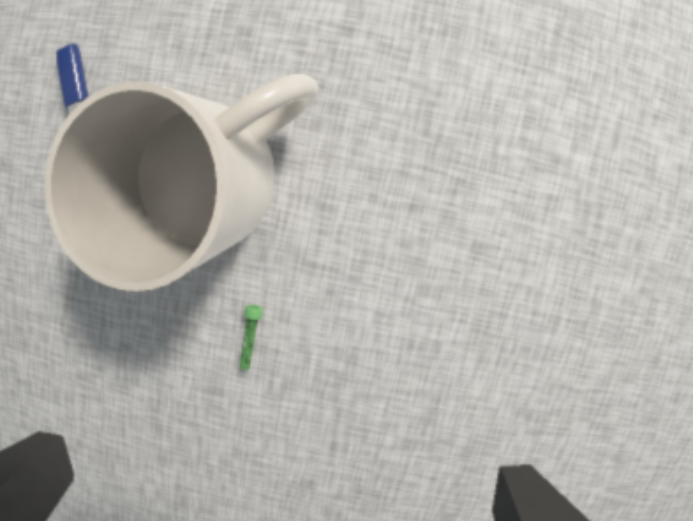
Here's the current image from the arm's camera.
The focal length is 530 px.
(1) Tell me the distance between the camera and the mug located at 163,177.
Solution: The mug located at 163,177 lies at roughly 253 mm from the camera.
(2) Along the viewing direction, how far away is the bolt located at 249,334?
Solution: The bolt located at 249,334 lies at roughly 262 mm from the camera.
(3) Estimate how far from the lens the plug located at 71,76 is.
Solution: The depth at the plug located at 71,76 is 240 mm.
